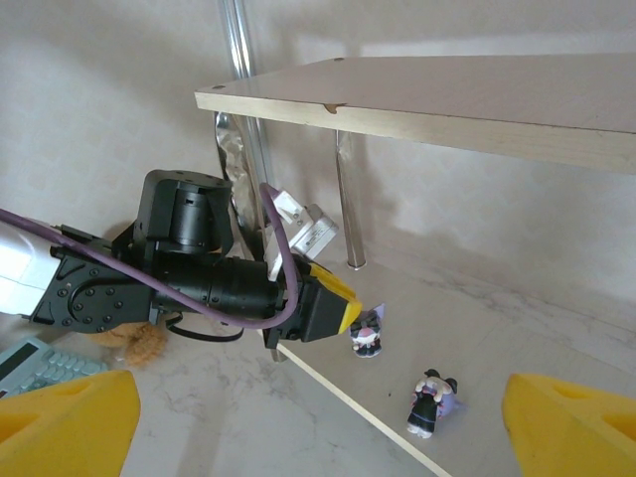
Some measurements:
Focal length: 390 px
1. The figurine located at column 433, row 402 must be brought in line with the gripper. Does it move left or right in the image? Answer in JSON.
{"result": "left"}
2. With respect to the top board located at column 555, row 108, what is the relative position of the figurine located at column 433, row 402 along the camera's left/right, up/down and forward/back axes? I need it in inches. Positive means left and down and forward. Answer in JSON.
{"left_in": 0.3, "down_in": 7.9, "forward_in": 6.4}
